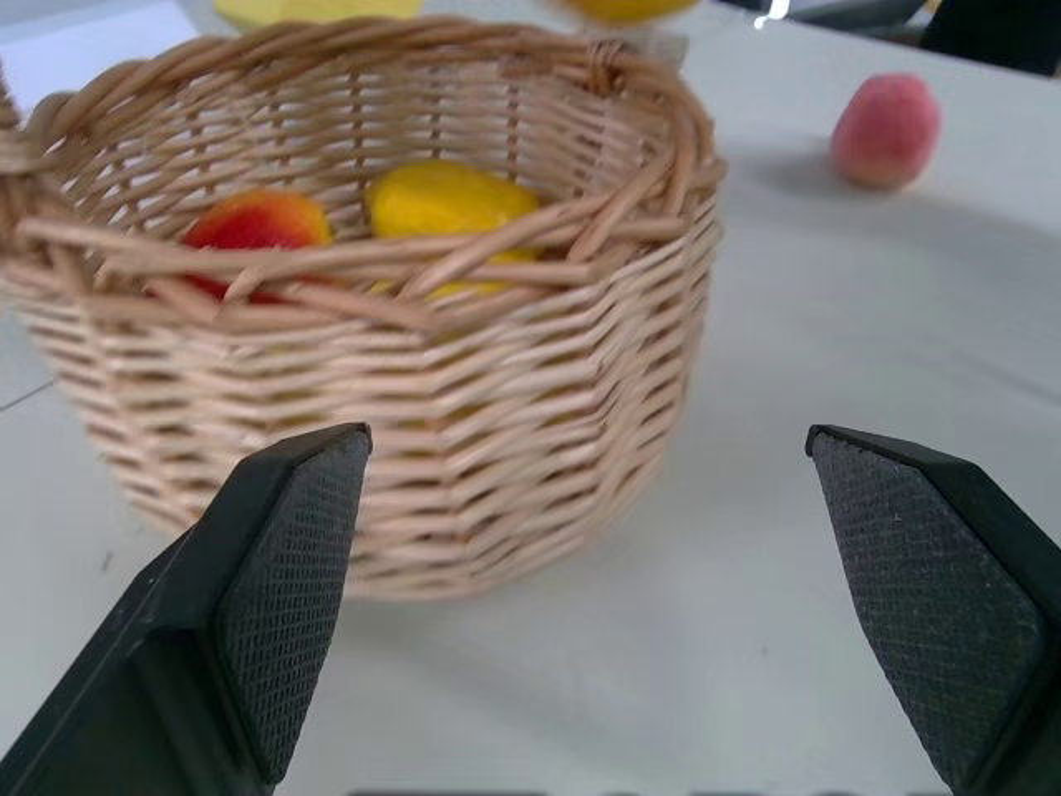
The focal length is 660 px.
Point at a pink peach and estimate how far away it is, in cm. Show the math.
Position in the image: (884, 128)
Opposite edges: (846, 106), (931, 158)
Size in the image = √((931 − 846)² + (158 − 106)²) = 100 px
True size ≈ 5.8 cm
Depth = focal length × true size ÷ size in the image = 660 × 5.8 ÷ 100 = 38.3 cm
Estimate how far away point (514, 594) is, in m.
0.188
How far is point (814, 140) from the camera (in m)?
0.446
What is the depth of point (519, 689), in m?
0.171
